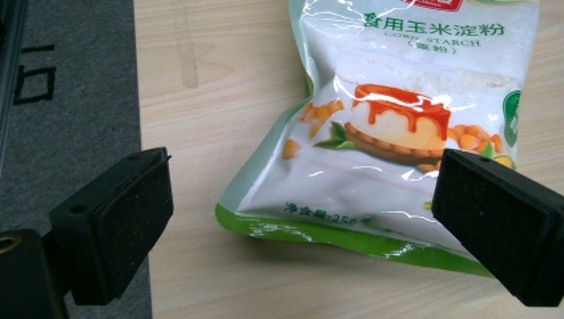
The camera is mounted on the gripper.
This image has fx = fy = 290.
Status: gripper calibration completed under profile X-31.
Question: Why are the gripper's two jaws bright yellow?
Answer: The gripper's two jaws are not yellow; they are black.

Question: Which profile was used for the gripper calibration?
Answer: Profile X-31.

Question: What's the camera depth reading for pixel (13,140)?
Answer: 815 mm

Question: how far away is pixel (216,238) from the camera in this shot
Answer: 150 mm

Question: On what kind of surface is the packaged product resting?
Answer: On a light wood-coloured surface.

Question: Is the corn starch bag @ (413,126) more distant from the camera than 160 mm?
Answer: nope

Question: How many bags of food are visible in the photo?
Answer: There is one bag of food visible.

